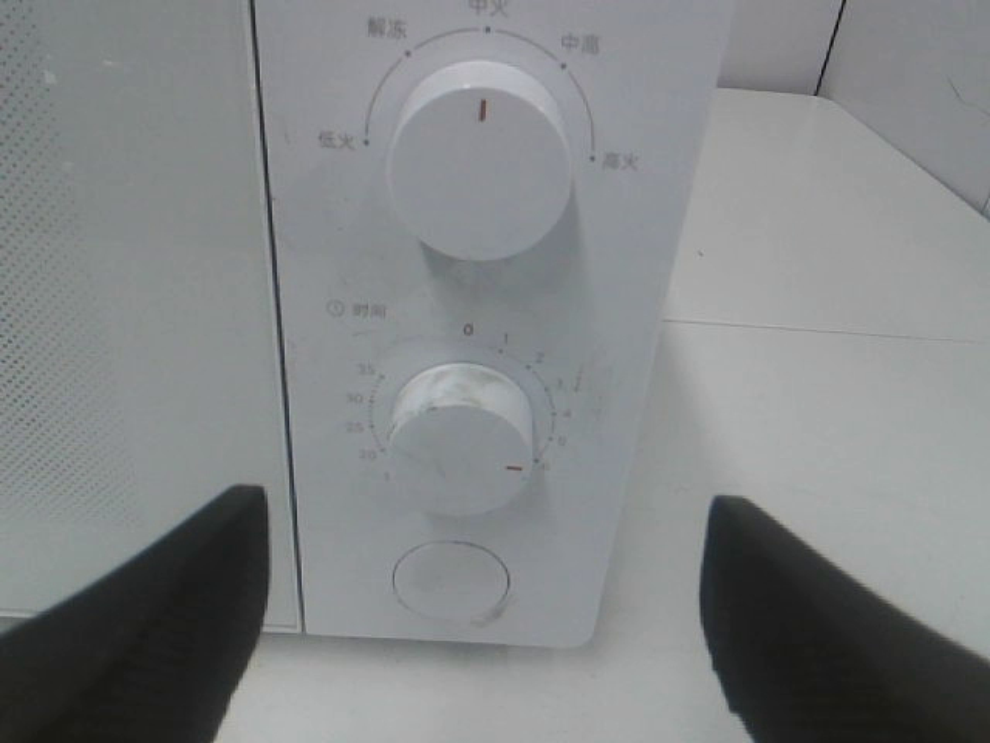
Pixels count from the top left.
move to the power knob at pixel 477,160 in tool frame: 0.3 cm to the left, 5.2 cm up, 5.1 cm forward
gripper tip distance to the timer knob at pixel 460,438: 6.5 cm
